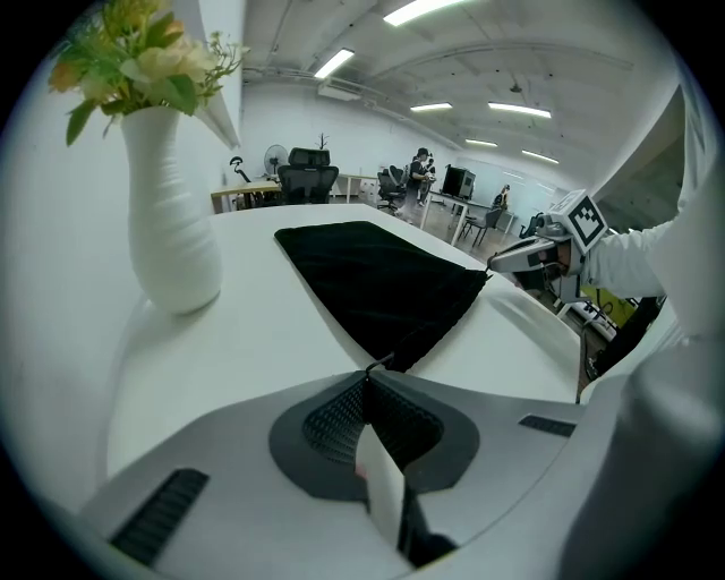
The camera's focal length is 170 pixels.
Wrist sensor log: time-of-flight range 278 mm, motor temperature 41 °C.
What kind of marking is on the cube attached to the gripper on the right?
A black and white square tag

Give an estimate of the distance between the drawstring at column 380, row 361 and pixel column 263, row 209. Measure in meters. Roughly is fine.
0.6

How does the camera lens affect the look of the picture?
The fisheye lens bends straight lines and leaves the corners dark.

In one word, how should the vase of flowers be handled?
Gently

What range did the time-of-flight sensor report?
The time-of-flight sensor reported a range of 278 mm.

